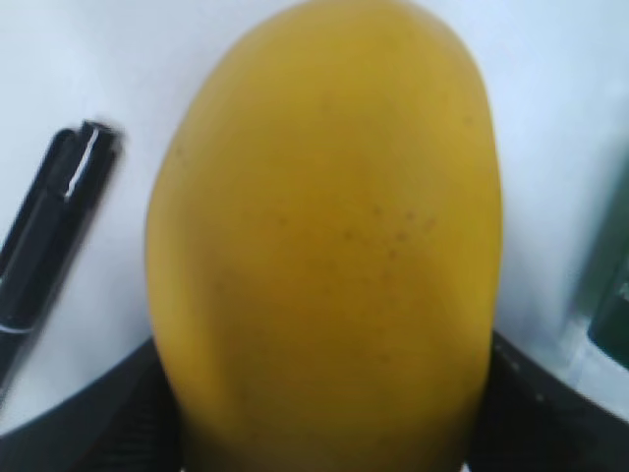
Prompt: Suppose the pen at (51, 221) and the yellow mango at (324, 226) were shifted, keeping their distances from the camera, so it looked straight through both. Which would be in front, the pen at (51, 221) or the yellow mango at (324, 226)?
Response: the yellow mango

Prompt: An arm moving in from the image's left side grabs the first object it reaches horizontally. Which is it, the pen at (51, 221) or the yellow mango at (324, 226)?
Response: the pen

Prompt: Sweeping your eyes right to left across the picture, which one do you see second, the yellow mango at (324, 226) or the pen at (51, 221)?
Response: the pen

